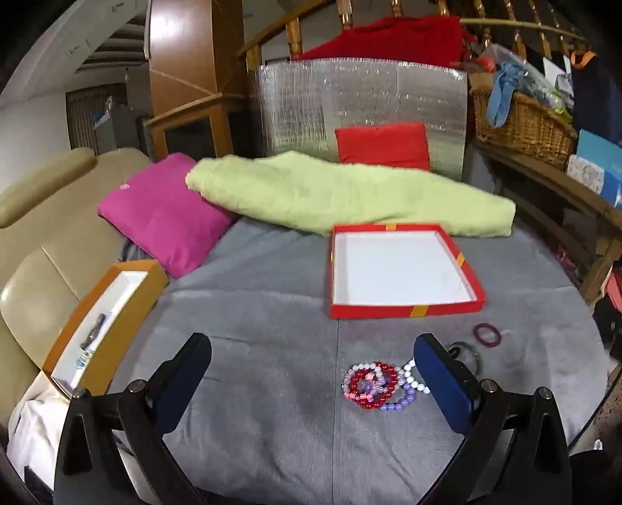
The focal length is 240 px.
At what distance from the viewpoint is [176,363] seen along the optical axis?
79mm

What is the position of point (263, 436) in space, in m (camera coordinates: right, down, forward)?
(-0.052, 0.187, 0.211)

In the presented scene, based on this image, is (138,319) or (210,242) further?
(210,242)

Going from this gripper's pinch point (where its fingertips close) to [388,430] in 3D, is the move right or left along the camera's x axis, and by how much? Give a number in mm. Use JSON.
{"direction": "right", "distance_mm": 85}

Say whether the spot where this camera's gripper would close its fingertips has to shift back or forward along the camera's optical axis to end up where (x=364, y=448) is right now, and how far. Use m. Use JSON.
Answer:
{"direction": "forward", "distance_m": 0.061}

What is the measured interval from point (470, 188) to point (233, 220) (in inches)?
27.09

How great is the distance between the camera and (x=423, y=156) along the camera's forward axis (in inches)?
35.16

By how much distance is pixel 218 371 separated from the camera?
28.0 centimetres

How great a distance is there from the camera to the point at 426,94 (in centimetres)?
76.1

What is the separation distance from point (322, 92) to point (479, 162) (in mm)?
839

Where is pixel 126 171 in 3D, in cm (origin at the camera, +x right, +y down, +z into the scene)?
(-75.9, -39.3, 70.7)

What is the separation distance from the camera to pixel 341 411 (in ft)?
0.755

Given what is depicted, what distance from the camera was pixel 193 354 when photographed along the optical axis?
0.090 meters

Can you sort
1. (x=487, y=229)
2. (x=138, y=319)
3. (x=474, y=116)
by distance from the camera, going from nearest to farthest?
(x=138, y=319), (x=487, y=229), (x=474, y=116)

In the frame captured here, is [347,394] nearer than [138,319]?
Yes

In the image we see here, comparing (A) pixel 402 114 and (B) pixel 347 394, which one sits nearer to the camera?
(B) pixel 347 394

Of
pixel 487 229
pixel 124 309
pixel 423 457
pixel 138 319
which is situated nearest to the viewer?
pixel 423 457

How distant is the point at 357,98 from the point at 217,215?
805 millimetres

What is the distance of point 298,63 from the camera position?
0.768 meters

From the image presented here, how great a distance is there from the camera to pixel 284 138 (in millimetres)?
1012

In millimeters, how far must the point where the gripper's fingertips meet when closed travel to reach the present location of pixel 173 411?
84

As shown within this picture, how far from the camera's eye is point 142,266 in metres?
0.421

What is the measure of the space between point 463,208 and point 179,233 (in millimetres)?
710

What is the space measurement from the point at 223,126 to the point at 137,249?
2.011ft

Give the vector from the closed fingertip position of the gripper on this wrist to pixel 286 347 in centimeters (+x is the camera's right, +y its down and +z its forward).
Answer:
(-3.2, 7.5, 18.0)

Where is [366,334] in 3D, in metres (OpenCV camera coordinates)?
(0.078, 0.095, 0.319)

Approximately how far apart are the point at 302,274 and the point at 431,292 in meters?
0.237
